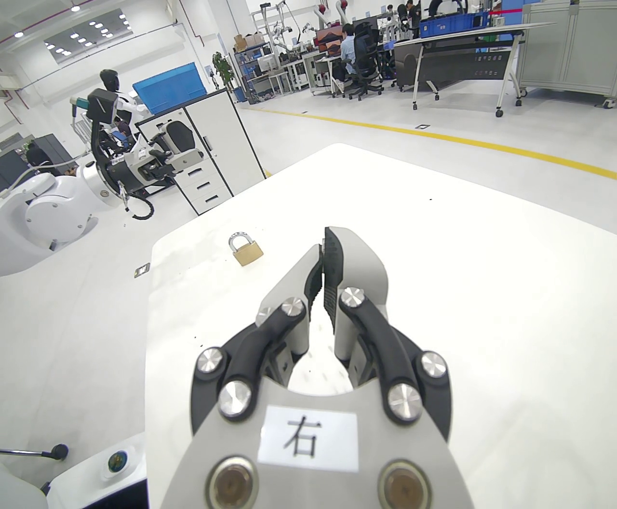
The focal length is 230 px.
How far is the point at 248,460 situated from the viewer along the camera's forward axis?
0.045 metres

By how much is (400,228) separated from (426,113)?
2770 mm

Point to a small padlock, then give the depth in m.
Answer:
(248, 251), 0.411 m

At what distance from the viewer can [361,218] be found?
1.343ft

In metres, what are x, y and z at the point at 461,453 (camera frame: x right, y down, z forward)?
(0.118, 0.166, 0.164)

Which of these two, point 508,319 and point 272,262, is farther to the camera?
point 272,262

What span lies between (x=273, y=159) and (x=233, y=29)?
391.9cm

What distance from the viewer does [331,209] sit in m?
0.455

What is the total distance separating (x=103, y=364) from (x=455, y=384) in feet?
6.159

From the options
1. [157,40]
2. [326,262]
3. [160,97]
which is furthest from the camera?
[157,40]

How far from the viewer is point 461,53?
209.0 cm

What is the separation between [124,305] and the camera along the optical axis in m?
1.632

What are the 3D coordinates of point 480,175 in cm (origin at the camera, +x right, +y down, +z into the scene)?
(111.5, -44.0, 146.2)

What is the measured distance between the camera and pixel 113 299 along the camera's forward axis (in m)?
1.723

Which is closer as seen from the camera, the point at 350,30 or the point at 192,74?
the point at 192,74

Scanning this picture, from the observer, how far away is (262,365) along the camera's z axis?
67 mm

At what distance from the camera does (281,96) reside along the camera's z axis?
568.0cm

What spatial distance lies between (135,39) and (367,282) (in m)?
6.519
